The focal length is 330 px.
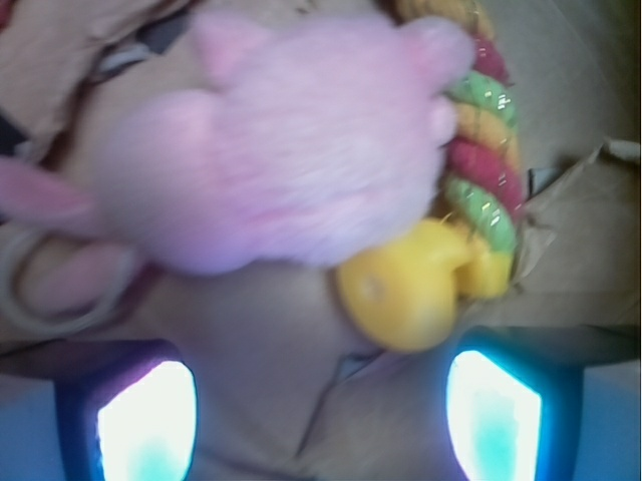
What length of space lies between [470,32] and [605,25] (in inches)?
2.68

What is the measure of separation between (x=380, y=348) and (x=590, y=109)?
100 millimetres

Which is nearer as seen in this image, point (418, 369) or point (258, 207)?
point (258, 207)

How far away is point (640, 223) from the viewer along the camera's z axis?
99 mm

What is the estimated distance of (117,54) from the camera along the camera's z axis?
0.242ft

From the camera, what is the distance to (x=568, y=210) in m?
0.096

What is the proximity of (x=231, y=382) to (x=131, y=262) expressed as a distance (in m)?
0.042

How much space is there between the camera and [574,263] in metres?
0.098

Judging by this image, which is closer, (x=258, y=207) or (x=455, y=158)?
(x=258, y=207)

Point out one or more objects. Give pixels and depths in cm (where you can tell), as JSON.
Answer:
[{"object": "pink plush animal", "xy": [271, 150], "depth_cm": 5.0}, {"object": "twisted rope", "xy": [480, 179]}, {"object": "yellow duck", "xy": [407, 291], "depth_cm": 7.0}]

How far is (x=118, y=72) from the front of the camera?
76 millimetres

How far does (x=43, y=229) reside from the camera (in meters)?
0.066

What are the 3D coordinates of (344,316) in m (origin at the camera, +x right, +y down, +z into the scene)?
(0.011, 0.020, 0.091)

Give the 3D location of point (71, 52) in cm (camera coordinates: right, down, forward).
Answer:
(-5.4, -4.5, 7.1)

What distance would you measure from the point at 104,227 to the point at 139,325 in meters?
0.033

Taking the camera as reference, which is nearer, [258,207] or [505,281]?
[258,207]

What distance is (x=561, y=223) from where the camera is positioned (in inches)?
3.78

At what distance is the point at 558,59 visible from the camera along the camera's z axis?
0.306 ft
